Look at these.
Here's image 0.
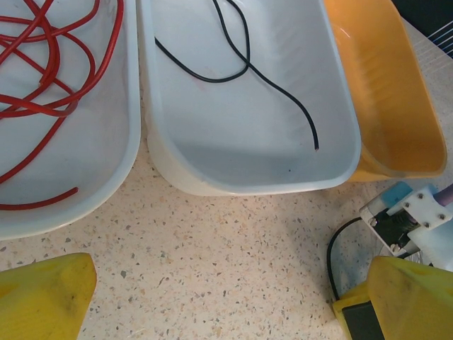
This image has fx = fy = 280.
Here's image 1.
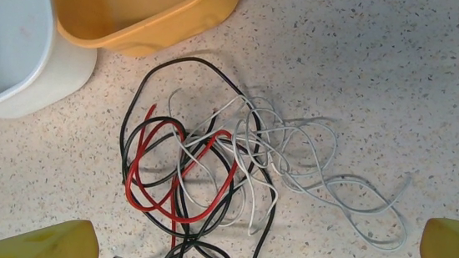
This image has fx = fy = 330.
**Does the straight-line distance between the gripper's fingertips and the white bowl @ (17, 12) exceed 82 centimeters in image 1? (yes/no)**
No

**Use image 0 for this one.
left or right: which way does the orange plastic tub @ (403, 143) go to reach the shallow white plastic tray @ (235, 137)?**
Left

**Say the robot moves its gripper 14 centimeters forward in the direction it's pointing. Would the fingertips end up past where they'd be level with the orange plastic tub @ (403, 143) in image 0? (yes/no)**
No

